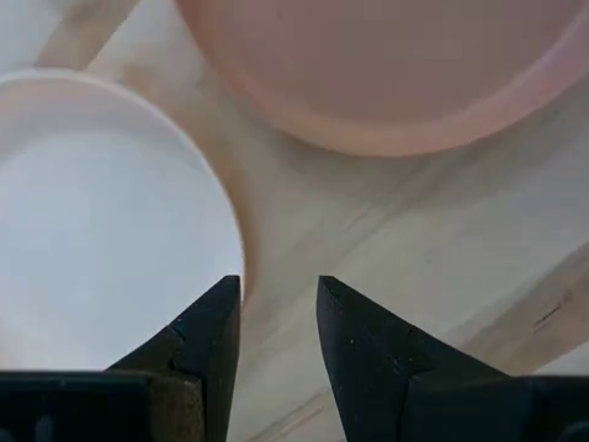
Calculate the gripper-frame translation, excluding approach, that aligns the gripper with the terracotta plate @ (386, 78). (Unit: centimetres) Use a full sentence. Lining the jaws up with the terracotta plate @ (386, 78) requires a translation of 5.1 cm right and 5.6 cm up.
